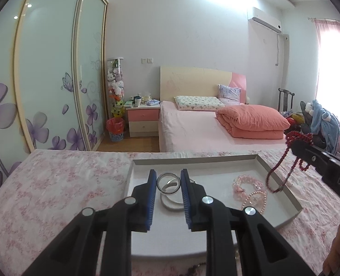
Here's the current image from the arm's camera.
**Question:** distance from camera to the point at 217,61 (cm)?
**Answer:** approximately 200 cm

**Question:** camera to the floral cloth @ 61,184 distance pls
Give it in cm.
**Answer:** approximately 25 cm

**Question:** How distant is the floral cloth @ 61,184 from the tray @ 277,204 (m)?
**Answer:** approximately 0.49 m

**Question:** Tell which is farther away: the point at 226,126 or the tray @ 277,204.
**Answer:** the point at 226,126

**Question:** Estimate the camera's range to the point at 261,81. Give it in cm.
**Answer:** approximately 219 cm

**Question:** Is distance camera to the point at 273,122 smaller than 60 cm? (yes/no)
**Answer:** no

